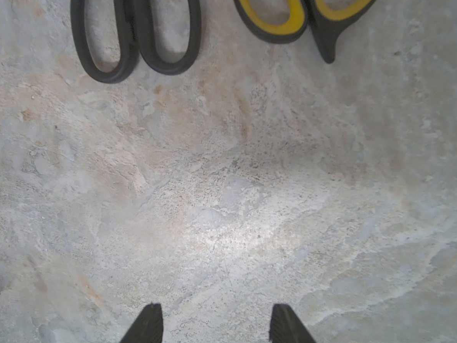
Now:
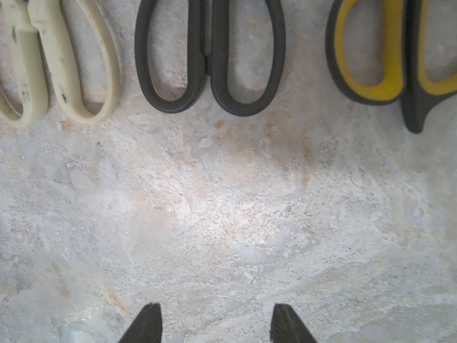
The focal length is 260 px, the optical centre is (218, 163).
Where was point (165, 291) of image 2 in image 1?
[133, 270]
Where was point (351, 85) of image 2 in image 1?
[260, 25]
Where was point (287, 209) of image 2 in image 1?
[234, 164]
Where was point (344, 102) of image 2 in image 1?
[264, 48]
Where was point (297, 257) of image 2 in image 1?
[252, 214]
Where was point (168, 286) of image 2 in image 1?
[136, 265]
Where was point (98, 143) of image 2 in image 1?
[55, 127]
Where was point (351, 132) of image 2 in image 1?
[277, 75]
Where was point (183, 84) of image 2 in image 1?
[119, 56]
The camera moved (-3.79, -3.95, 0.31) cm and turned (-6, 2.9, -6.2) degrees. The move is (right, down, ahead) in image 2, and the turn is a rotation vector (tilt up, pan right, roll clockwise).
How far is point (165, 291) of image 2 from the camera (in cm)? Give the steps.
In image 1: (133, 270)
Lens distortion: small, but non-square pixels can throw off triangulation
Depth ~ 18.3 cm
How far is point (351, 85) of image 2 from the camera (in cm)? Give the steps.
In image 1: (260, 25)
Lens distortion: small, but non-square pixels can throw off triangulation
Depth ~ 11.3 cm
